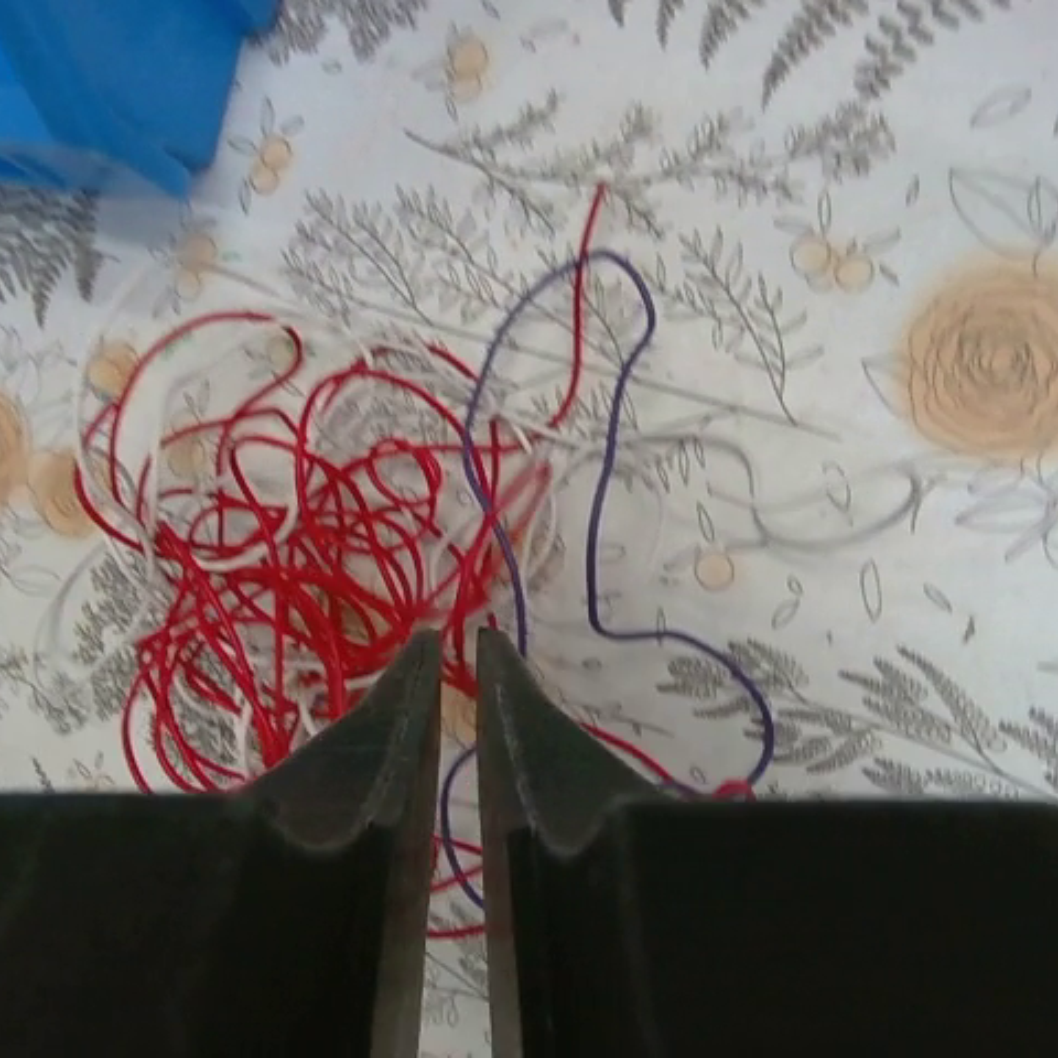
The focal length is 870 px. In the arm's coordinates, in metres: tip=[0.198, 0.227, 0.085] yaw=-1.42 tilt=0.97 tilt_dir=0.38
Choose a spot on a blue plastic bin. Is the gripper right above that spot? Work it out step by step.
Blue plastic bin: at (51, 93)
Where the gripper would land: (457, 649)
Offset right in the image ≈ -0.097 m
Offset up in the image ≈ 0.121 m
Image right, in the arm's axes = (cos(yaw), sin(yaw)) = (cos(-1.42), sin(-1.42)) = (0.150, -0.989)
Image up, in the arm's axes = (-sin(yaw), cos(yaw)) = (0.989, 0.150)
Move = offset right × image right + offset up × image up = -0.097 × (0.150, -0.989) + 0.121 × (0.989, 0.150) = (0.105, 0.114) m
Target = tip + move = (0.198, 0.227) + (0.105, 0.114) = (0.303, 0.341) m
Length of the move = √(0.105² + 0.114²) = 0.155 m
Lined up (within 0.02 m)? 0.155 ≥ 0.02, so no
